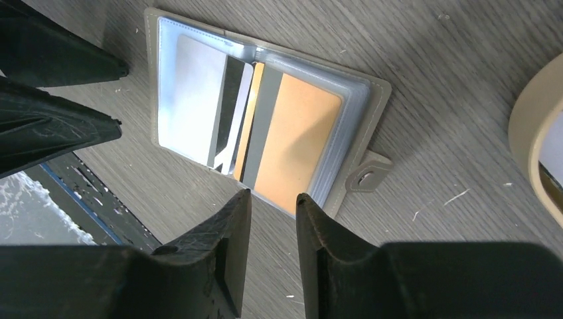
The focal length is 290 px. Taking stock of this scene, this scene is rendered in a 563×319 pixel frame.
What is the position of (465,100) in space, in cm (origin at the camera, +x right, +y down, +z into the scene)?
(9.3, -3.1, 14.1)

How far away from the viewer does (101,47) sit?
0.22 meters

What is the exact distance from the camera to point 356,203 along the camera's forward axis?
7.55 inches

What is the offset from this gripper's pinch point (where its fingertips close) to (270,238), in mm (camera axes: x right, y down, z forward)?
(-3, 44, 90)

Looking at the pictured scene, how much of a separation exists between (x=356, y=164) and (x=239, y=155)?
0.08 m

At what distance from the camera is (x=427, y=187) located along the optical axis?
16.8 centimetres

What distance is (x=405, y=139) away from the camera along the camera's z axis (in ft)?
0.53

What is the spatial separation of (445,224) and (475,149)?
0.05 meters

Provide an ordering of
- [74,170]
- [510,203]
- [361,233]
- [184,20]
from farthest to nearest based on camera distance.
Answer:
1. [74,170]
2. [361,233]
3. [184,20]
4. [510,203]

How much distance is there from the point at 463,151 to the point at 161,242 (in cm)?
28.7

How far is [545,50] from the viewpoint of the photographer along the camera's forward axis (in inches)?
4.79

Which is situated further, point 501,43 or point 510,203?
point 510,203

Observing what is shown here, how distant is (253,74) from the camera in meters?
0.17

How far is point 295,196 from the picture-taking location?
185mm

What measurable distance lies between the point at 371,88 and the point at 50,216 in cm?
43.3

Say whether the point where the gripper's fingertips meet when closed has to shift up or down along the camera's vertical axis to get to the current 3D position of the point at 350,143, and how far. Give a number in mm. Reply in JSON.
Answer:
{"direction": "up", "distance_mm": 29}

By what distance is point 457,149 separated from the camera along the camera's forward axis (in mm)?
153

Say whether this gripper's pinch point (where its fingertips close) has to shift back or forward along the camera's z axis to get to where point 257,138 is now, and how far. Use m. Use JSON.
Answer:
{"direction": "forward", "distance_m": 0.032}

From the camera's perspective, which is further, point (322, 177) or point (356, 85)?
point (322, 177)

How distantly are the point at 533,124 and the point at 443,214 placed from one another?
82 millimetres

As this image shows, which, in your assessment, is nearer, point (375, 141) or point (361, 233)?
point (375, 141)

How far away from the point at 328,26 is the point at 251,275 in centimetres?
22.1

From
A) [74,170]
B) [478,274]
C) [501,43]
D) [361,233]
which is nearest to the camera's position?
[478,274]

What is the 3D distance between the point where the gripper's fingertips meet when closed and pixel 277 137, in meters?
0.04

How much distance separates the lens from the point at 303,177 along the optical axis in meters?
0.18

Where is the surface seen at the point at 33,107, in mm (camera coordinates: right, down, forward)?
(-123, -28, 143)

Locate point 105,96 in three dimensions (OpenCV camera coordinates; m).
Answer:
(-0.146, -0.057, 0.241)
